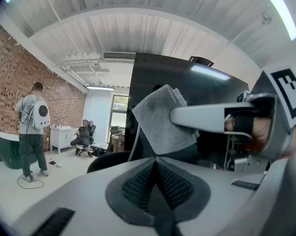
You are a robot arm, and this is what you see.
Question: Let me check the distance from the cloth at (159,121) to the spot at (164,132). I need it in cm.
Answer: 1.9

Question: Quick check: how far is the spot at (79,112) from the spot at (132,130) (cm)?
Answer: 414.2

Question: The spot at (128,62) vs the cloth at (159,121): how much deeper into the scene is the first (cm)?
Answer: 160.3

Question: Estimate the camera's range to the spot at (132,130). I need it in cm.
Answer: 44.3

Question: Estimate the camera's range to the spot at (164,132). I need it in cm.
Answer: 13.3

